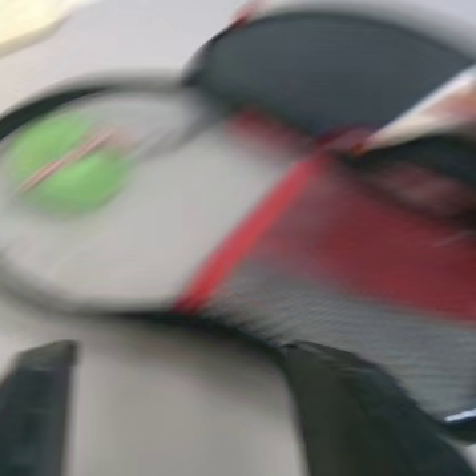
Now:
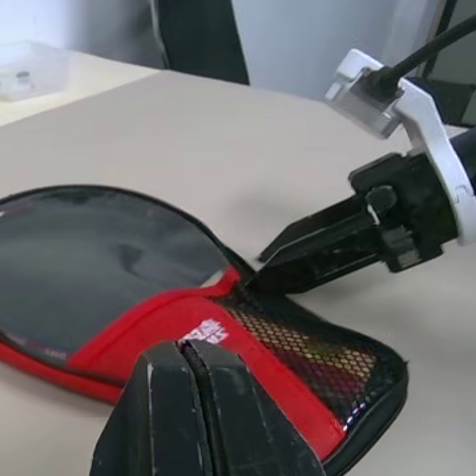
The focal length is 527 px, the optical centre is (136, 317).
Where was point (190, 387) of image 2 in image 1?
on the gripper
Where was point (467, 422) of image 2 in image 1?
out of view
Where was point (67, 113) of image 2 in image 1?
out of view
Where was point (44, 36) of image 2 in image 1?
out of view
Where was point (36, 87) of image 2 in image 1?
out of view
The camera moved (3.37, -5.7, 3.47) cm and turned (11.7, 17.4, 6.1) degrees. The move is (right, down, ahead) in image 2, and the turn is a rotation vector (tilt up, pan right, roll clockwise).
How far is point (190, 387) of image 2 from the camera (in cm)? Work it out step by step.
Match in image 1: it moves with the camera, so can't triangulate
Depth by eye ≈ 7.4 cm
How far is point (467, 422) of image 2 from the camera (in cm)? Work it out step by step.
Match in image 1: out of view, so can't triangulate
Depth by eye ≈ 23.5 cm
